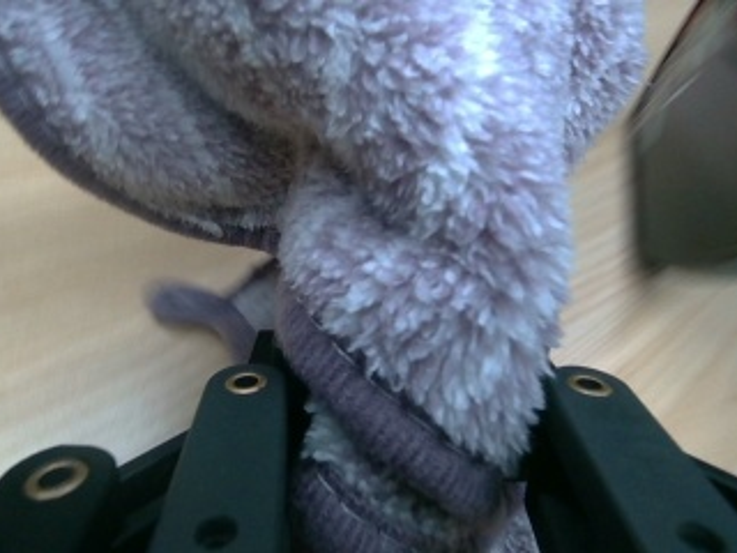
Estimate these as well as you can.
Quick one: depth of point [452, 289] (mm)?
About 64mm.
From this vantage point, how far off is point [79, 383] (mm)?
About 138mm.
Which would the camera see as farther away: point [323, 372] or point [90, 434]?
Point [90, 434].
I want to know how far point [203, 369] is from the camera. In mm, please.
About 146mm.
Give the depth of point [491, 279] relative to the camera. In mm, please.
About 64mm.
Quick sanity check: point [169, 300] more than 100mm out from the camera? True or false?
True.
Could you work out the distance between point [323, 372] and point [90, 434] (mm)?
About 96mm.
